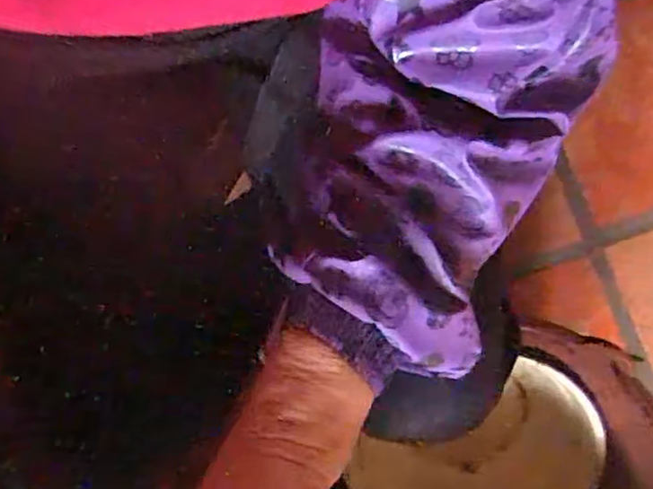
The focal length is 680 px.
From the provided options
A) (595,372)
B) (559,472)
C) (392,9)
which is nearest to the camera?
(392,9)

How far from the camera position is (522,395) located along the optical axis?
0.76 m

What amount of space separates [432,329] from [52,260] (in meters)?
0.22

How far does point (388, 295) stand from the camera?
0.28 m

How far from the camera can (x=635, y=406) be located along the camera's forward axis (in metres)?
0.57

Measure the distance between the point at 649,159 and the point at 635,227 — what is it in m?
0.10

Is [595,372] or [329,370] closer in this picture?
[329,370]

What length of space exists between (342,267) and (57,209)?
0.19 metres

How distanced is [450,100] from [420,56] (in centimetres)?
2.3

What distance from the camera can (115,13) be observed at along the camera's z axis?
0.26 metres

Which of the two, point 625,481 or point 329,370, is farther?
point 625,481

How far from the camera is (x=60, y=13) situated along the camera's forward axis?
0.25 m

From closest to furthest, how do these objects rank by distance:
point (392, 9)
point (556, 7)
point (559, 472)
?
point (556, 7)
point (392, 9)
point (559, 472)

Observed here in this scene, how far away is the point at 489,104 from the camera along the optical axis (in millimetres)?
292

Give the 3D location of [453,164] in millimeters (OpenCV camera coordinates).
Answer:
(57, -36, 298)

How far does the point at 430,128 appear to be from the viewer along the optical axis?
29.3 cm

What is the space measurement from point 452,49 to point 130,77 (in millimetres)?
205

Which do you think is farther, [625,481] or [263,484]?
[625,481]

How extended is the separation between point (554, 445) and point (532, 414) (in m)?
0.05

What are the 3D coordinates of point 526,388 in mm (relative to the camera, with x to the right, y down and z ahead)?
(225, 160, 749)

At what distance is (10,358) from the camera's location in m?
0.37

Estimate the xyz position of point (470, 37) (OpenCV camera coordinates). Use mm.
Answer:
(62, -89, 285)

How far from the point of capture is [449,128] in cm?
29.1
